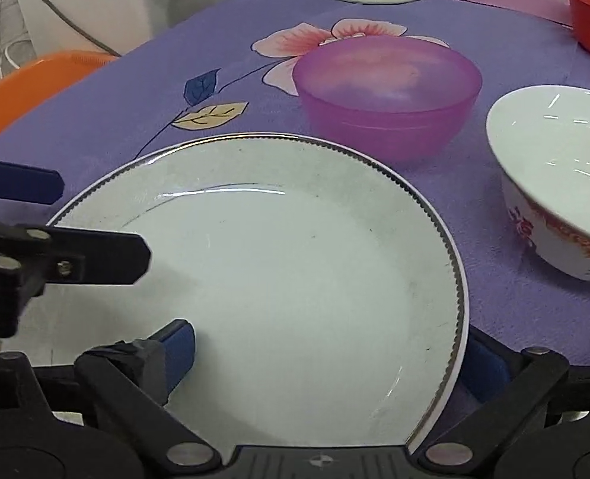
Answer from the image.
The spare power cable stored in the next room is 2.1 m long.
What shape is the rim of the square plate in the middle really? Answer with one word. Round
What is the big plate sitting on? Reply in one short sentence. The plate is on a purple tablecloth with a flower print.
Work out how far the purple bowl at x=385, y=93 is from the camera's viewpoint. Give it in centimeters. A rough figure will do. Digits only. 26
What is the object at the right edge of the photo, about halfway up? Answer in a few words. A white bowl with floral decoration
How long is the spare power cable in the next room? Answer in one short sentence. The spare power cable is 2.1 m long.
